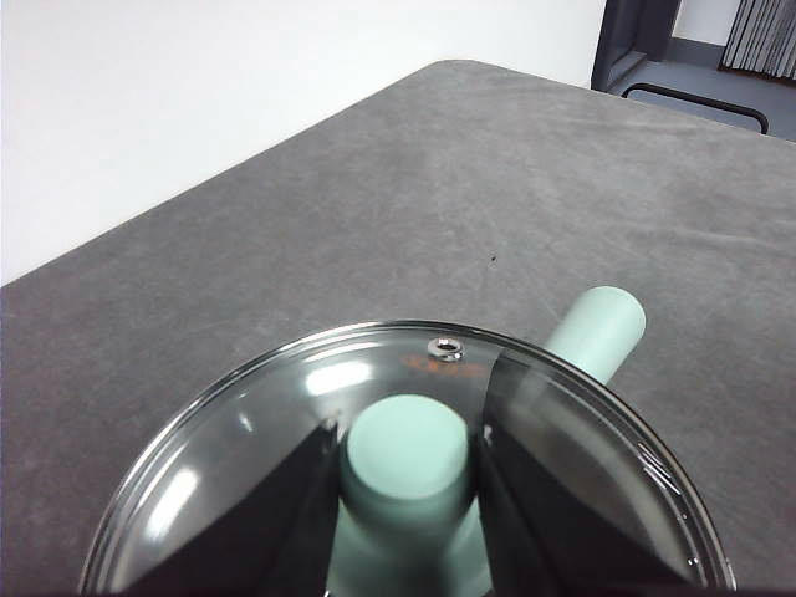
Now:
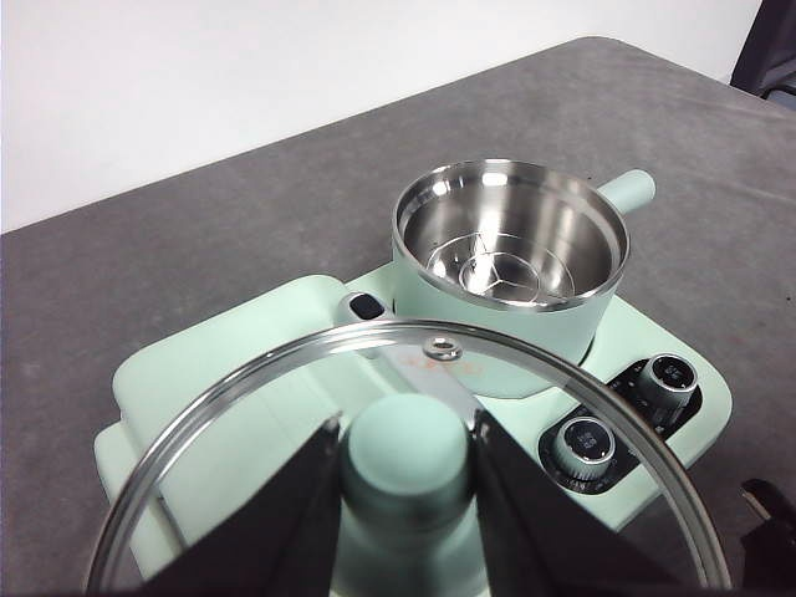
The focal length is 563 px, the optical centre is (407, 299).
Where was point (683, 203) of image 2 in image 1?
[628, 273]
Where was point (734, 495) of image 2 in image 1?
out of view
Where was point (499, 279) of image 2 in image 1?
out of view
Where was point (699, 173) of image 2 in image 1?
[630, 222]
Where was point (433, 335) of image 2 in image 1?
moved
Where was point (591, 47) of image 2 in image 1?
[447, 74]
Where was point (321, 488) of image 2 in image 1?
on the gripper
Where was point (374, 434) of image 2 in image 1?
moved
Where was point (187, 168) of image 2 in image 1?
out of view
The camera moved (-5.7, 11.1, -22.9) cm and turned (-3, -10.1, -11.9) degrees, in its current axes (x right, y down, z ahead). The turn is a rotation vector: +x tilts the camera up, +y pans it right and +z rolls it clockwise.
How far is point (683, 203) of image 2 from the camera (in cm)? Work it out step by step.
Same point in image 1: (628, 273)
Lens distortion: small
Corrected for the turn = (628, 273) rotated by (3, 10.1, 11.9) degrees = (756, 301)
Parallax in y = 301 - 203 = 98 px
Pixels from centre = 301 - 299 = 2 px
Depth = (focal length * move down - pixels from centre * move ahead) / parallax = (563 * 11.1 - 2 * (-22.9)) / 98 = (6249.3 - (-45.8)) / 98 = 6295.1 / 98 = 64.2 cm
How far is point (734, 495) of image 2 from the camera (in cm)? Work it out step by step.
Same point in image 1: out of view, so can't triangulate
Depth by eye: about 39.6 cm
